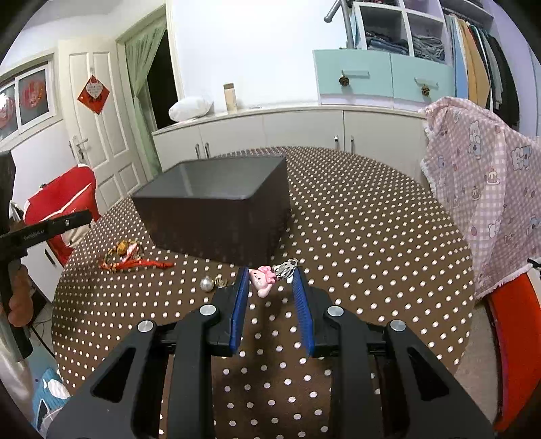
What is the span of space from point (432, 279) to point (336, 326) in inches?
4.88

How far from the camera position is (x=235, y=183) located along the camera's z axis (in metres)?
0.158

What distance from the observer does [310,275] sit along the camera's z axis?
0.160m

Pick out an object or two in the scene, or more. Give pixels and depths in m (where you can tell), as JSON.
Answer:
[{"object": "dark box", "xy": [216, 209], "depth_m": 0.148}, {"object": "pink checked cloth", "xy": [487, 203]}, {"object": "pearl bead", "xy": [206, 284], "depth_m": 0.155}, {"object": "white door", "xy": [98, 128]}, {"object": "silver clip", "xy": [286, 269], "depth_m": 0.130}, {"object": "red diamond hanging", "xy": [94, 94]}]

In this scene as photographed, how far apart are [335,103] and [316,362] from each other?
1041mm

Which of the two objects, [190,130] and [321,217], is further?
[190,130]

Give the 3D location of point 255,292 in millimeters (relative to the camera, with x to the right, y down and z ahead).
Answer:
(-11, 54, 152)

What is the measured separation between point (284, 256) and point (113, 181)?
6.833ft

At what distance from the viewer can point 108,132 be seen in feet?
4.637

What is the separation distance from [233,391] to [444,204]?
1003 millimetres

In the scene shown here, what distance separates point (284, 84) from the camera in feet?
3.862

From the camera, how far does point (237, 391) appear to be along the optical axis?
91 mm

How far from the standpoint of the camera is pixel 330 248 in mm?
181

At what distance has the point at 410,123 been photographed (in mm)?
700

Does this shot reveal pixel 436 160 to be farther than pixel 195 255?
Yes

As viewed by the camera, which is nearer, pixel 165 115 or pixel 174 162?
pixel 174 162

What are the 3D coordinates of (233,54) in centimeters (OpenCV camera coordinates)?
(-25.8, -117.2, 112.0)

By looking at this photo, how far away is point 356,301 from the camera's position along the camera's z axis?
0.132 m
